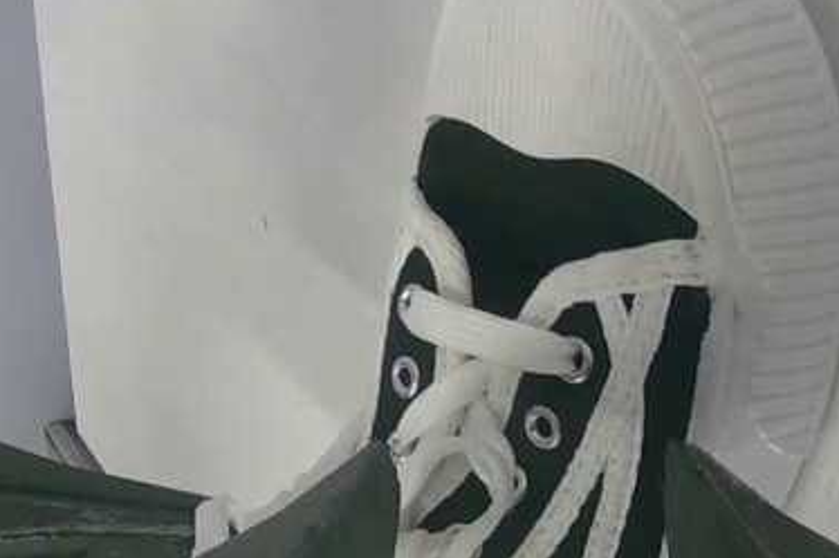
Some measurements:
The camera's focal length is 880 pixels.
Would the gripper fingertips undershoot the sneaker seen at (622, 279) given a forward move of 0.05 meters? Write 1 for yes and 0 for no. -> 0
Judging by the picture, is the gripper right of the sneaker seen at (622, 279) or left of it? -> left
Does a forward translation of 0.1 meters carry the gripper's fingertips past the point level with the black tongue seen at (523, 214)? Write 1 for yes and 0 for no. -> 1
